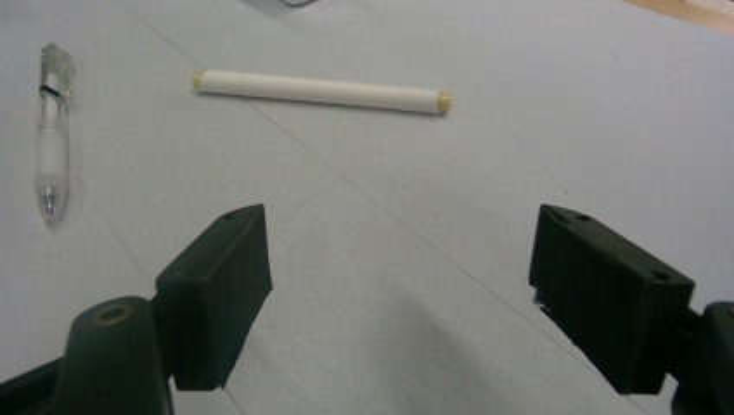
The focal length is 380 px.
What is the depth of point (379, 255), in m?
0.157
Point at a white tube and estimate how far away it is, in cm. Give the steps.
Location: (416, 99)
Edge pixels: (193, 79), (451, 103)
Size in the image = sqrt((451 - 193)^2 + (103 - 79)^2) = 259 px
Actual size: about 14.6 cm
Depth = focal length * actual size / size in the image = 380 * 14.6 / 259 = 21.4 cm
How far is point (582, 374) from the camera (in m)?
0.130
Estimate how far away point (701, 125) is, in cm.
21.4
